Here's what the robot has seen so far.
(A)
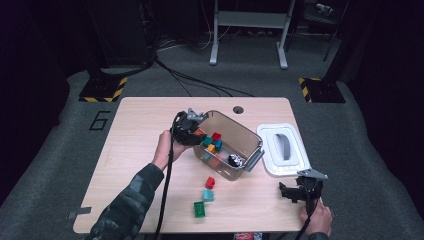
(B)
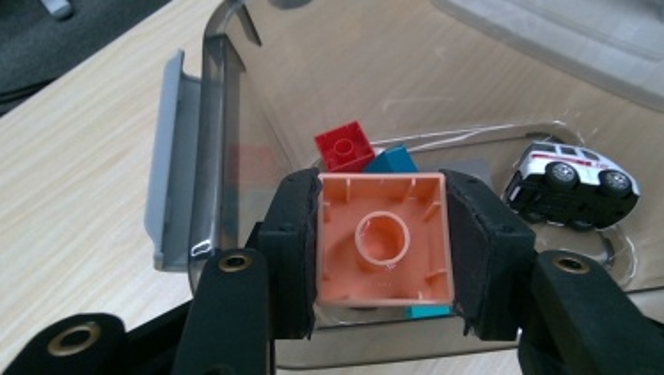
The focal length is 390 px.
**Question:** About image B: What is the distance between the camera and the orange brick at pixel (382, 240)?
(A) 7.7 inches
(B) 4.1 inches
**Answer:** B

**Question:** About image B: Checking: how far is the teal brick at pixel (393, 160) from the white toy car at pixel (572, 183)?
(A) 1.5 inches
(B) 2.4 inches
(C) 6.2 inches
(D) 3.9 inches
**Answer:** D

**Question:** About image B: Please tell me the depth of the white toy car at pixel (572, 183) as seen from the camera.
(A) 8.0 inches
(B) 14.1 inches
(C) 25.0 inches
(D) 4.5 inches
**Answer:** A

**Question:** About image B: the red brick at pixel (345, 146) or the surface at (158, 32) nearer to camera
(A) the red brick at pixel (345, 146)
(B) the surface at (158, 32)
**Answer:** A

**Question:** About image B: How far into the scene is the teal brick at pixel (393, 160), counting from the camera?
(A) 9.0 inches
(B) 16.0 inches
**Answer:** A

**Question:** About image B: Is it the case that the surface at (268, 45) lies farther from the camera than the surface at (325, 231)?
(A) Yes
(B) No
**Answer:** A

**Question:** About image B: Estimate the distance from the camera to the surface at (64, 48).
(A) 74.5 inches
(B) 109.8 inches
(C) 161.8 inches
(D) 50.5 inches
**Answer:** D

